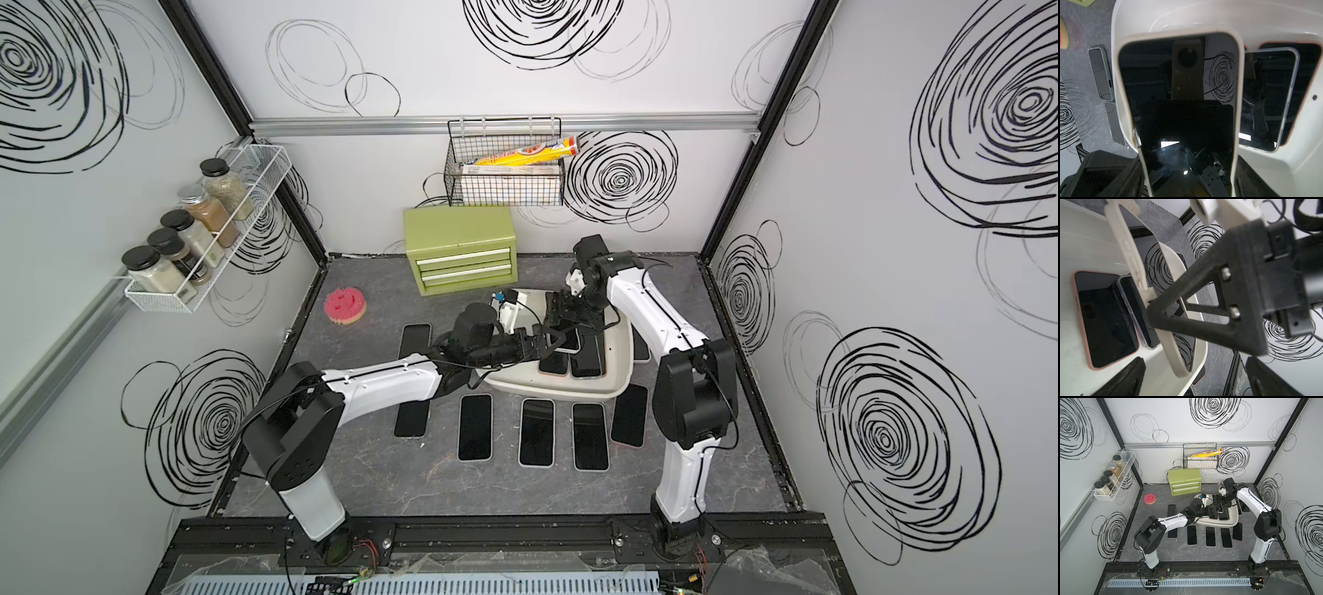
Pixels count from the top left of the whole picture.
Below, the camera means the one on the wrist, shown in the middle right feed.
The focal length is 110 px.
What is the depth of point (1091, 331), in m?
0.165
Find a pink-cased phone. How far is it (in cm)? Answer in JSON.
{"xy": [1106, 318], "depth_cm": 18.4}
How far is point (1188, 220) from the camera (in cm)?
60.5
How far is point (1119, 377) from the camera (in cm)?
7.1
